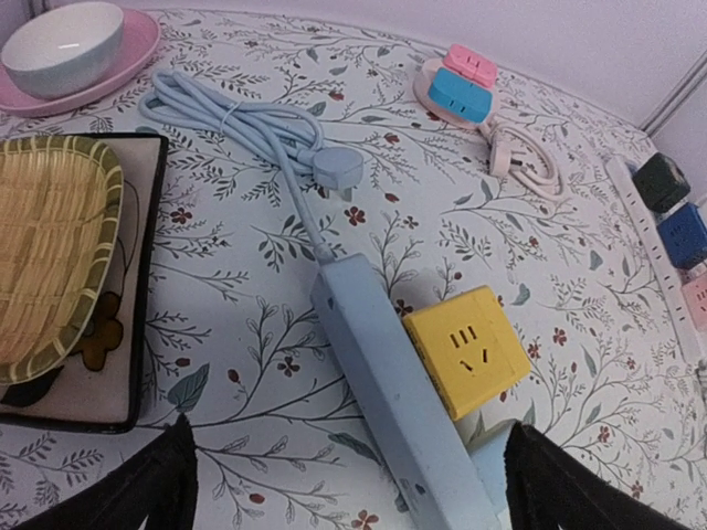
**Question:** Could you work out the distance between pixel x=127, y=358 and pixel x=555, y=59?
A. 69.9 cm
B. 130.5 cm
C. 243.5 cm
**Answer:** A

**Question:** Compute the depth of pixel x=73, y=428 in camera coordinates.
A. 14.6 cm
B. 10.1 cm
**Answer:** A

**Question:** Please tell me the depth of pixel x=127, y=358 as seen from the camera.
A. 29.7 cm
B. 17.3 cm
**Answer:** B

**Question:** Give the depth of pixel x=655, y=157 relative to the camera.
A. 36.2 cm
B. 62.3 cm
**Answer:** A

